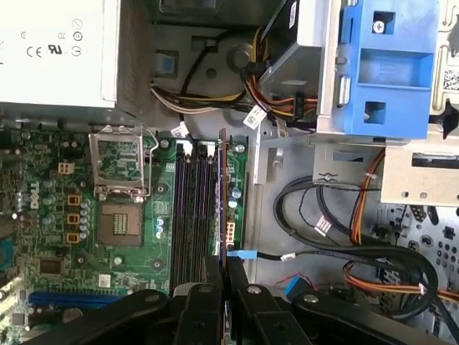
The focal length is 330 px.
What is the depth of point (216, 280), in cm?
13.8
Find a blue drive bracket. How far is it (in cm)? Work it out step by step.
Location: (387, 45)
Edge pixels: (339, 49), (434, 58)
Apparent size = sqrt((434 - 339)^2 + (58 - 49)^2) = 95 px
Real size: about 4.5 cm
Depth = focal length * real size / apparent size = 330 * 4.5 / 95 = 15.6 cm
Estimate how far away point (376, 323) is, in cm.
9.4
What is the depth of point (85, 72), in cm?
17.0
